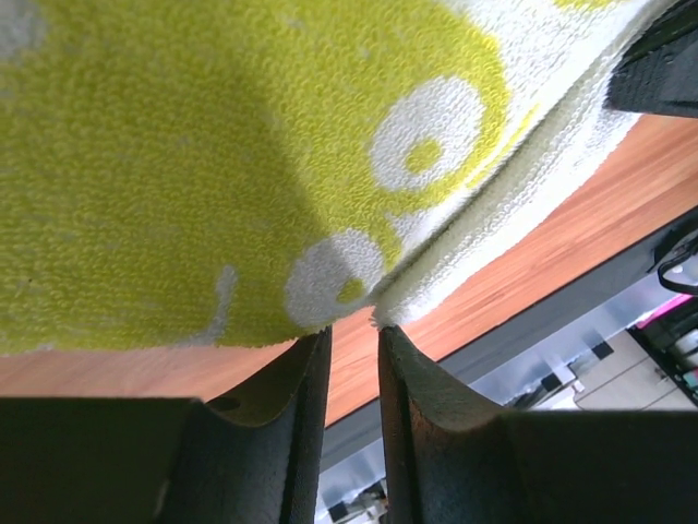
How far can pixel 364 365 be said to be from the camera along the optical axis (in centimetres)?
21.6

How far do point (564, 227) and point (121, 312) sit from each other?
0.189 metres

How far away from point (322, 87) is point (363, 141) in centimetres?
1.5

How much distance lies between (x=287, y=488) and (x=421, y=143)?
0.203ft

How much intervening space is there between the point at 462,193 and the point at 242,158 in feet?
0.185

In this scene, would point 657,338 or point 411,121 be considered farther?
point 657,338

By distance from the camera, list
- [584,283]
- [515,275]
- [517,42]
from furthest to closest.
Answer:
[584,283], [515,275], [517,42]

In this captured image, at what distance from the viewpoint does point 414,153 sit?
8.0 cm

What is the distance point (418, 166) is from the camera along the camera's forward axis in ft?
0.274

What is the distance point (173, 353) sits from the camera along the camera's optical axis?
121 millimetres

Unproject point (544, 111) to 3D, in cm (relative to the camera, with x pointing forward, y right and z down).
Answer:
(9.3, 4.2, -3.4)

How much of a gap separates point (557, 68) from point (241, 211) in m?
0.066

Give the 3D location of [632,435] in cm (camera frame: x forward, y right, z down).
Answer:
(3.2, 2.1, 1.3)

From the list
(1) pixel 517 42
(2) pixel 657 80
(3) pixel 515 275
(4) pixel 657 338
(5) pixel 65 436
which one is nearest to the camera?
(5) pixel 65 436

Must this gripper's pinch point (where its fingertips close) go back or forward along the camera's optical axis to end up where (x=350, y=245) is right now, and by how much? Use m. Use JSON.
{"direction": "back", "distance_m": 0.058}

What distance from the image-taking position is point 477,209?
10.8 cm

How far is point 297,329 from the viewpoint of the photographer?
0.324 ft

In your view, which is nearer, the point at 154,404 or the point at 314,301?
the point at 154,404

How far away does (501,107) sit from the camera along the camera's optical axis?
8.2cm

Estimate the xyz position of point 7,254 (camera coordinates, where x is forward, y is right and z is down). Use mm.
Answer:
(53, -44, -1)

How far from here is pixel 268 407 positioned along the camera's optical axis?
0.070m

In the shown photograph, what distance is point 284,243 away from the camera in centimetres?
8.0

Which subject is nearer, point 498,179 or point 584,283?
point 498,179

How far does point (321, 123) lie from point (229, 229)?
0.023 metres

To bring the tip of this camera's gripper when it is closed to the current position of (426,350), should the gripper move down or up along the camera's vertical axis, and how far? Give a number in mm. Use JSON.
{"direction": "down", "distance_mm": 30}

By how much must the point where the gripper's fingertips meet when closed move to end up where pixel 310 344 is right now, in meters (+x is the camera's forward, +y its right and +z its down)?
(-0.038, -0.011, 0.000)

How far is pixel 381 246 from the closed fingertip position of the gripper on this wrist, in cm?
5.8
